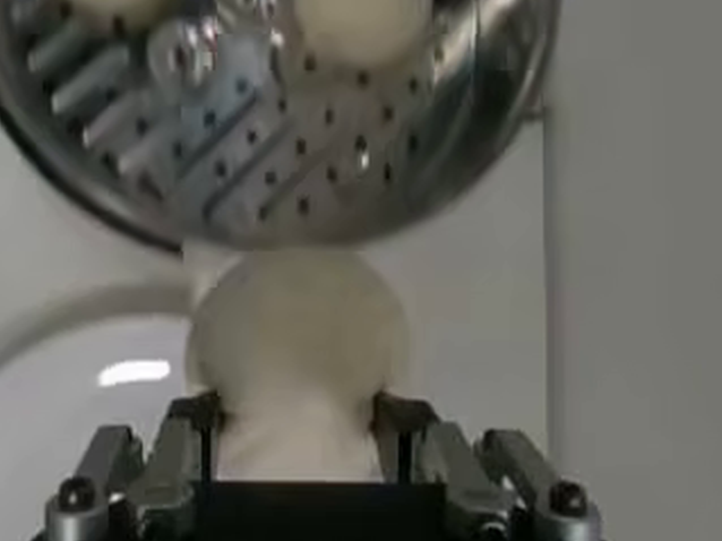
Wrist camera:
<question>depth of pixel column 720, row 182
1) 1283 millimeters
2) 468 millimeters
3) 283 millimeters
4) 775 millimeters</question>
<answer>2</answer>
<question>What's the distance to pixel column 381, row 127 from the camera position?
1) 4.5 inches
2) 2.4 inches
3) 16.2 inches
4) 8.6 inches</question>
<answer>3</answer>
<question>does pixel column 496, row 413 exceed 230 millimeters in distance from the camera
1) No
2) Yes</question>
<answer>2</answer>
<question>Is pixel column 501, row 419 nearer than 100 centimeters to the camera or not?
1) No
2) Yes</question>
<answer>2</answer>
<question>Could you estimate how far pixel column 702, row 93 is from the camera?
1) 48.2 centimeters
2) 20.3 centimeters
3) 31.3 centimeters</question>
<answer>1</answer>
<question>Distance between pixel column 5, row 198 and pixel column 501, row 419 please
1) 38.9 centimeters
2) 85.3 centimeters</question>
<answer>1</answer>
